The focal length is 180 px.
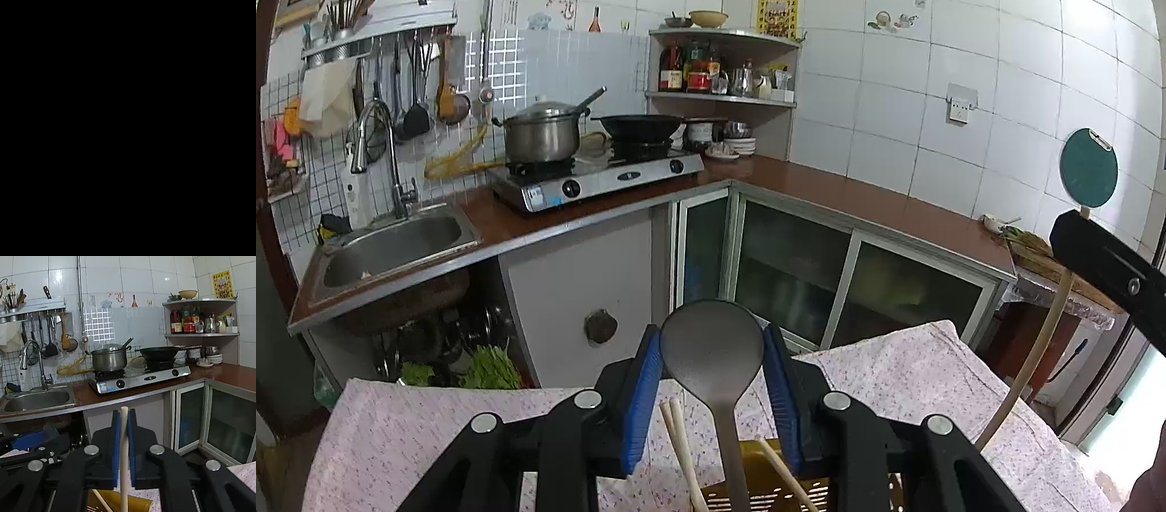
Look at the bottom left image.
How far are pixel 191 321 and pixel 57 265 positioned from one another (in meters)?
1.348

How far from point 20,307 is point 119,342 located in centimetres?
92.0

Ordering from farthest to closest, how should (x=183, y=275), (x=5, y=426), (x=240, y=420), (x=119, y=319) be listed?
1. (x=183, y=275)
2. (x=119, y=319)
3. (x=240, y=420)
4. (x=5, y=426)

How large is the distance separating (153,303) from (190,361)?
2.350 feet

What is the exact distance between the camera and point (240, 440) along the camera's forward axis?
1112 millimetres

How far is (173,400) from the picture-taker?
125.5cm

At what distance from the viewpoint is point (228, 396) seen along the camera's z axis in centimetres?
117.0

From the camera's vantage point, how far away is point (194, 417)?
1408 millimetres

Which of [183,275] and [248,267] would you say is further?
[183,275]

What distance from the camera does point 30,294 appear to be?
47.77 inches

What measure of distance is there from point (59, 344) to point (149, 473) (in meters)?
1.447

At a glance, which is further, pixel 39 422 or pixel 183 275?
pixel 183 275

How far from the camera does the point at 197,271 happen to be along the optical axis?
5.688 feet

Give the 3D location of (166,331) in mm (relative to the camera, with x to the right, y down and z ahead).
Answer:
(402, -538, 1783)

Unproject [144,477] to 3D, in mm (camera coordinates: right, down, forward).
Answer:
(7, 39, 69)

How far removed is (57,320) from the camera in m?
1.310

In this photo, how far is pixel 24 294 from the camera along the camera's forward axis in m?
1.132

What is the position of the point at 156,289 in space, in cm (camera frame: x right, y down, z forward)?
(30.1, -95.3, 164.1)

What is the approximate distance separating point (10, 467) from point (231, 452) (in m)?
1.490

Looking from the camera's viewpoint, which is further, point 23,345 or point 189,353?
point 189,353

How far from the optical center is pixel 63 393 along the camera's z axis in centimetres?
125.2

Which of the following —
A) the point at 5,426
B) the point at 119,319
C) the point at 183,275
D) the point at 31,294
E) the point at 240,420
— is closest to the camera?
the point at 5,426

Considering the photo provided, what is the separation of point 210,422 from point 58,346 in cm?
138.9
